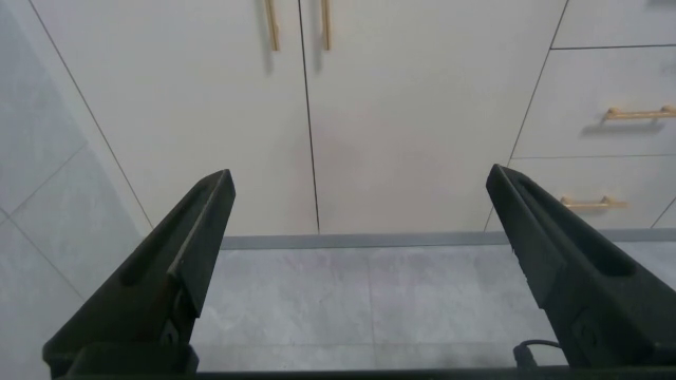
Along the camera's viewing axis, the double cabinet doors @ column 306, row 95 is sixty-two centimetres out.
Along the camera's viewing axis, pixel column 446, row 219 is eighty-four centimetres out.
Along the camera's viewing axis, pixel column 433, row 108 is sixty-four centimetres out.
